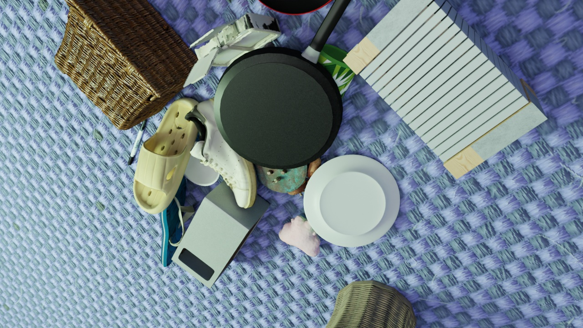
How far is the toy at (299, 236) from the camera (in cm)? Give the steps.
Opposite edges: (281, 228), (319, 251)
True span across the line of sight ≈ 9.8 cm
Span in the image = √((319 - 281)² + (251 - 228)²) = 44 px
Focal length ≈ 420 px
Depth = focal length · true span / span in the image = 420 · 9.8 / 44 = 93.5 cm
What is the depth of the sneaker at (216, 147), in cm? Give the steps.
Opposite edges: (190, 111), (251, 207)
True span across the line of sight ≈ 23.3 cm
Span in the image = √((251 - 190)² + (207 - 111)²) = 114 px
Depth = focal length · true span / span in the image = 420 · 23.3 / 114 = 85.8 cm
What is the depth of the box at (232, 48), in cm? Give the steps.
Opposite edges: (185, 81), (281, 33)
True span across the line of sight ≈ 18.7 cm
Span in the image = √((281 - 185)² + (81 - 33)²) = 107 px
Depth = focal length · true span / span in the image = 420 · 18.7 / 107 = 73.4 cm
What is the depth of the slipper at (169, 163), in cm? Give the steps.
Opposite edges: (183, 97), (145, 211)
True span across the line of sight ≈ 25.3 cm
Span in the image = √((183 - 145)² + (211 - 97)²) = 120 px
Depth = focal length · true span / span in the image = 420 · 25.3 / 120 = 88.5 cm
